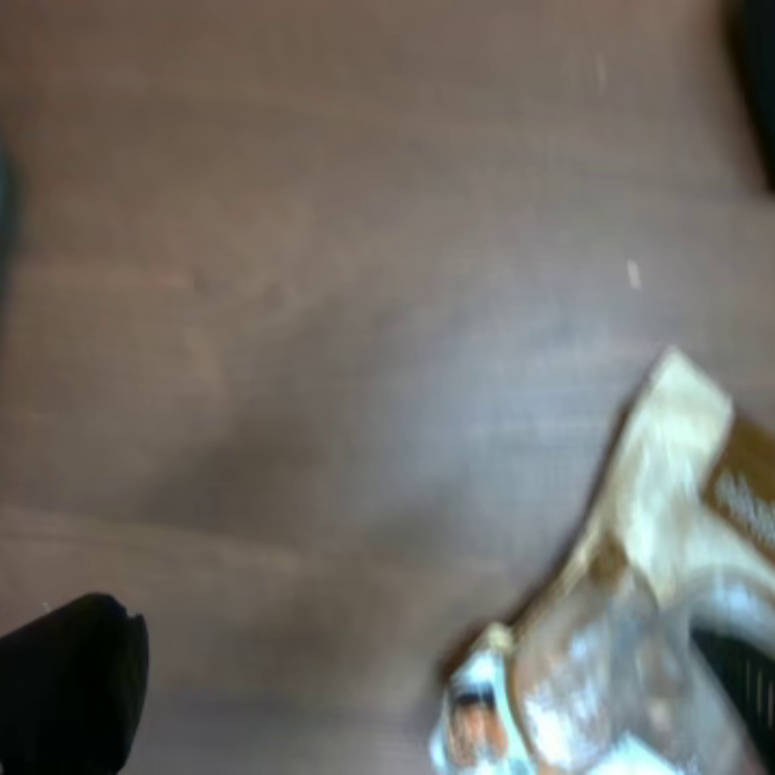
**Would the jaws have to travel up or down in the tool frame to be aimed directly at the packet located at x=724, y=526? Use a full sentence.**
To aim directly at the packet located at x=724, y=526, the end effector must shift, in its own frame, down.

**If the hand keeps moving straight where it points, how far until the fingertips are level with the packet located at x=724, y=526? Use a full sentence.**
Along the tool axis, the packet located at x=724, y=526 sits beyond the tool tip by 203 mm.

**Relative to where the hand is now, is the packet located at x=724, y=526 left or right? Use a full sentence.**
The side of the gripper that the packet located at x=724, y=526 is on is the right.

